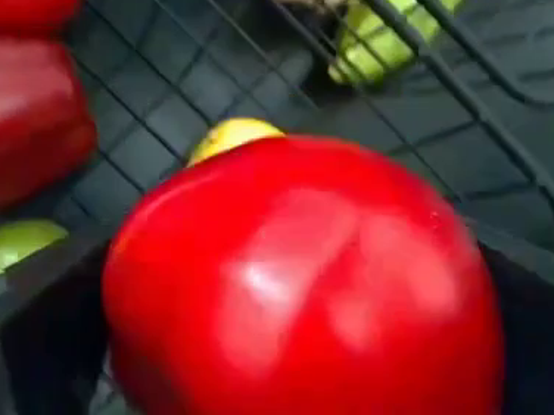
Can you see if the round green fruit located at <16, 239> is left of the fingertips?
yep
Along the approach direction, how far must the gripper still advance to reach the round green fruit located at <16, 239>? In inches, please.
2.5 in
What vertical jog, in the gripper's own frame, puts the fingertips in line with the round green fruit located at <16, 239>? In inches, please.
down by 1.5 in
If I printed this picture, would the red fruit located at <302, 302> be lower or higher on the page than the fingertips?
lower
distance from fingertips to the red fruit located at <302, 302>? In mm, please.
47 mm
